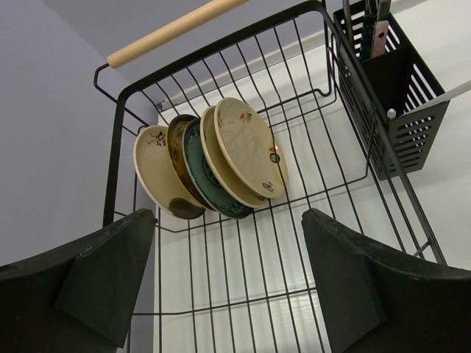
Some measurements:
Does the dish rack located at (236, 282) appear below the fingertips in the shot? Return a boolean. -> true
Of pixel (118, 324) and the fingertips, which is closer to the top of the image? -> the fingertips
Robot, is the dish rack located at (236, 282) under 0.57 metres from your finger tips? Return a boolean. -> true
